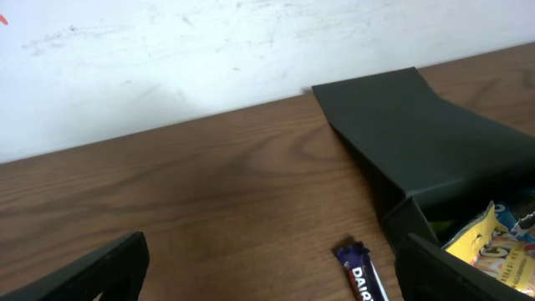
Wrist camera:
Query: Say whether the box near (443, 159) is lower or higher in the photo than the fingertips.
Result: higher
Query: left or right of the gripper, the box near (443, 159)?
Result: right
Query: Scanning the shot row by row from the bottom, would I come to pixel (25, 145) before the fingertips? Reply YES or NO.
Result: NO
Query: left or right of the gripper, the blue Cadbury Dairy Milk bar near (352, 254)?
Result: right
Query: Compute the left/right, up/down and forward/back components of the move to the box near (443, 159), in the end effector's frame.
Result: 20.2 cm right, 7.4 cm down, 20.7 cm forward
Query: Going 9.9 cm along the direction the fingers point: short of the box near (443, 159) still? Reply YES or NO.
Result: YES
